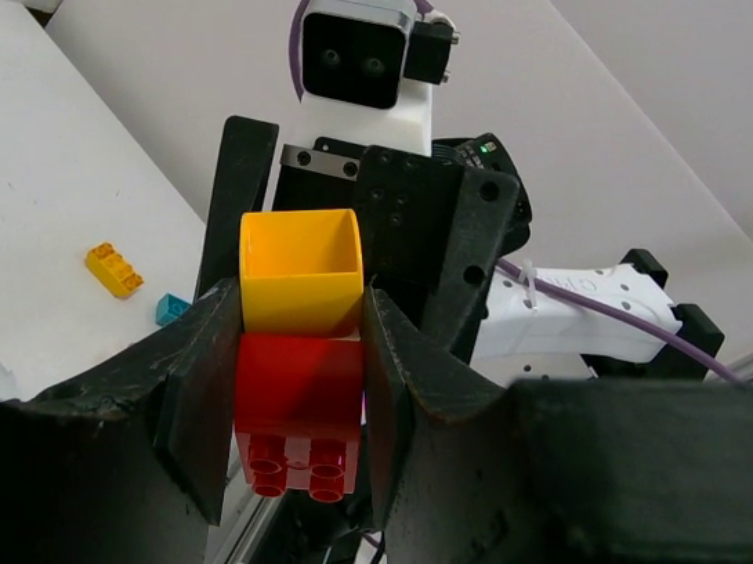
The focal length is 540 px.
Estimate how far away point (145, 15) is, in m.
0.831
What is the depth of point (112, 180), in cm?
72.1
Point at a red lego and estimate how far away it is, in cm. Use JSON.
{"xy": [300, 384], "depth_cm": 13.3}
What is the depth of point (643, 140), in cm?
67.0
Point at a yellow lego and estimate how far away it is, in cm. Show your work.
Location: (107, 263)
Endpoints: (91, 249), (133, 291)
Size in pixels = sqrt((133 - 91)**2 + (291 - 249)**2) = 59 px
Physical size ~ 6.4 cm
Depth = focal length * physical size / size in pixels = 540 * 6.4 / 59 = 58.6 cm
